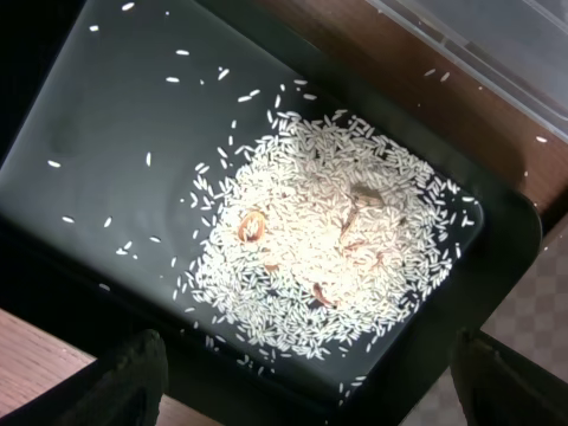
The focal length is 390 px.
Q1. the depth at the spot at x=362, y=160, in m?
A1. 0.212 m

Q2. Pick the nearer of the spot at x=552, y=28 and the spot at x=4, y=121.
A2. The spot at x=552, y=28

Q3. Estimate the extra distance from the camera to the spot at x=170, y=405 compared with the spot at x=62, y=76. Measure in m.
A3. 0.045 m

Q4. distance camera the spot at x=294, y=62
Measure in m.
A4. 0.197 m

Q5. Work out how far the spot at x=326, y=188 is from the camera's viewpoint. Measure in m.
A5. 0.214 m

